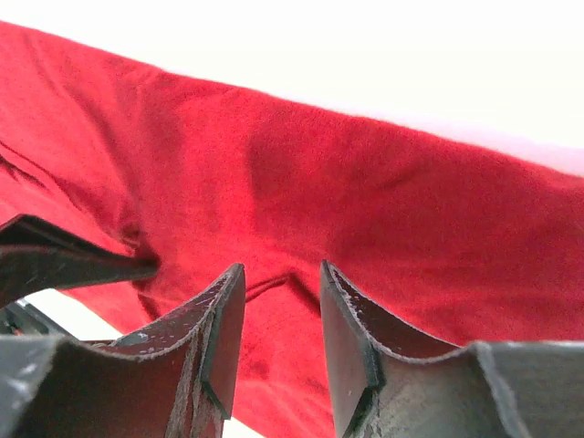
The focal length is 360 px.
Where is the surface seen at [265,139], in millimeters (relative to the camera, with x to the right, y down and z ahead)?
(-11, -35, 149)

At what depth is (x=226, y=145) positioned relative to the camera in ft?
0.528

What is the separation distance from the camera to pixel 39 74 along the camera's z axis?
0.707 feet

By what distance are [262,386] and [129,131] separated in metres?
0.176

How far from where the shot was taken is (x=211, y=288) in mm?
111

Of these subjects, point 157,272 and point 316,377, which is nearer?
point 316,377

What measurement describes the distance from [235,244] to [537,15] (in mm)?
145

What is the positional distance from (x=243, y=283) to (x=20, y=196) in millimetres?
282

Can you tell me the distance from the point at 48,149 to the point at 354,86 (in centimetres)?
22.9

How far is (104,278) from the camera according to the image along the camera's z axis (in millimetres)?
189

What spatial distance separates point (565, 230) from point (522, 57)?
0.052 meters

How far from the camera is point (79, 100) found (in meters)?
0.204

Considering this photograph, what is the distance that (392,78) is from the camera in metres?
0.117

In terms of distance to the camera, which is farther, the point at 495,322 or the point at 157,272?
the point at 157,272

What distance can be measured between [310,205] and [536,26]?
93 mm

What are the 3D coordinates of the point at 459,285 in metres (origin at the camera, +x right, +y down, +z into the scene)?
(0.062, 0.024, 0.133)

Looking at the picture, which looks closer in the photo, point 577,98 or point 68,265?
point 577,98

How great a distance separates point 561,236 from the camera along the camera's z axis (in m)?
0.108

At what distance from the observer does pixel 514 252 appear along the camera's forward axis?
0.385ft

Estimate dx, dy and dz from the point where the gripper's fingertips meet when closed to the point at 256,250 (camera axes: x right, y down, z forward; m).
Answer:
(-0.014, -0.006, 0.030)

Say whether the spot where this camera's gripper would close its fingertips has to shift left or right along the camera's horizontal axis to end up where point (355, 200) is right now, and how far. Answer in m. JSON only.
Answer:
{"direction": "right", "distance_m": 0.029}

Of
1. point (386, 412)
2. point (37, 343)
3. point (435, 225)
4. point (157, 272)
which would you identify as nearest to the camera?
point (37, 343)

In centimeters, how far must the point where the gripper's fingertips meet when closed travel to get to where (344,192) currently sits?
4.1

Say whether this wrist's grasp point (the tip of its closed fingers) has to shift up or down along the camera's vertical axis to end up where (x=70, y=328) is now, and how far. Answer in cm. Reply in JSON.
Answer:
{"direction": "down", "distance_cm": 10.0}

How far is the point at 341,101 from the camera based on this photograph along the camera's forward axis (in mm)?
129

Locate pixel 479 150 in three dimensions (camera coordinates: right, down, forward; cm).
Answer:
(5.9, -2.3, 11.2)

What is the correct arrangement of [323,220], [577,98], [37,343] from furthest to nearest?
[323,220] → [577,98] → [37,343]
